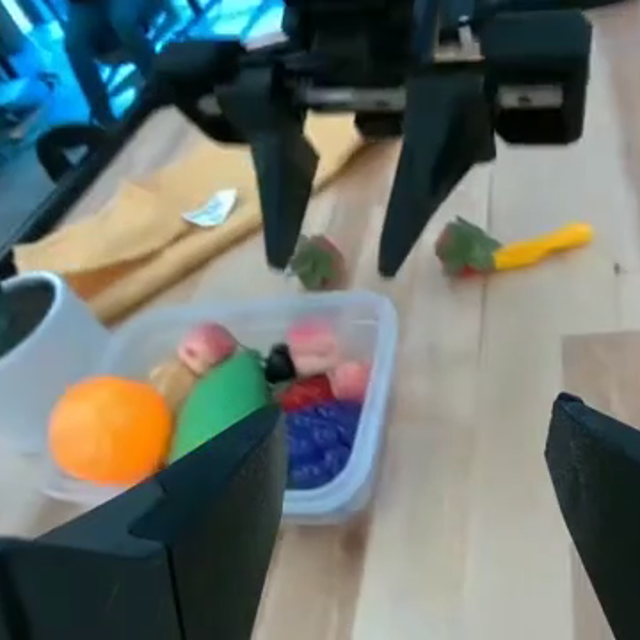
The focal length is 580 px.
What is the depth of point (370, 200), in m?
0.46
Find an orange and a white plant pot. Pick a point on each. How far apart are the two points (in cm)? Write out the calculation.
Orange: at (111, 418), depth ≈ 26.5 cm
White plant pot: at (8, 392), depth ≈ 32.6 cm
Offset across the image ≈ 8.6 cm
Depth offset = 32.6 - 26.5 = 6.1 cm
Straight-line distance = sqrt(offset across the image^2 + depth offset^2) = sqrt(8.6^2 + 6.1^2) = 10.5 cm
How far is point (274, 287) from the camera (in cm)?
41.7
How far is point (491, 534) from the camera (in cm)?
25.0
